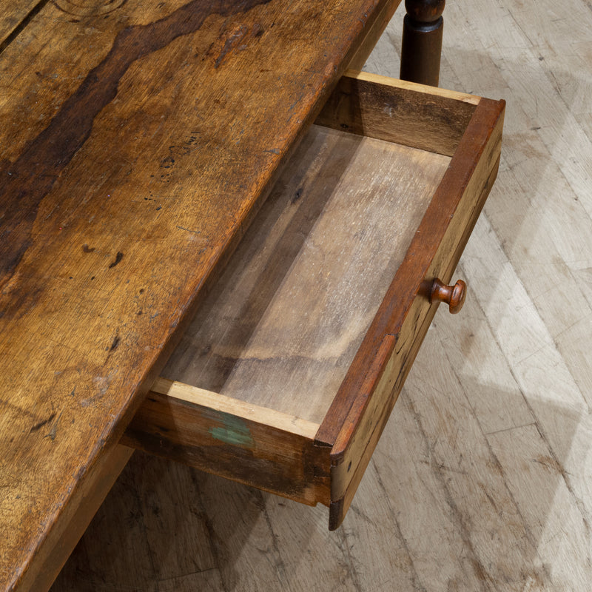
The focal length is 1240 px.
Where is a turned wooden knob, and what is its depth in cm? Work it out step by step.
Location: (449, 294)
Endpoints: (431, 288), (464, 299)
Size in the image = √((464 - 431)² + (299 - 288)²) = 35 px
Real size ≈ 3.9 cm
Distance from the camera = focal length · real size / size in the image = 1240 · 3.9 / 35 = 138.2 cm
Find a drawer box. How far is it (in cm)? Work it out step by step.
Location: (329, 294)
Endpoints: (226, 476), (448, 91)
Size in the image = √((448 - 226)² + (476 - 91)²) = 444 px
Real size ≈ 53.2 cm
Distance from the camera = focal length · real size / size in the image = 1240 · 53.2 / 444 = 148.6 cm
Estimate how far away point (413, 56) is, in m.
1.886
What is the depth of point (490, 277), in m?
2.042
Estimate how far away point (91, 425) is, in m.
1.161
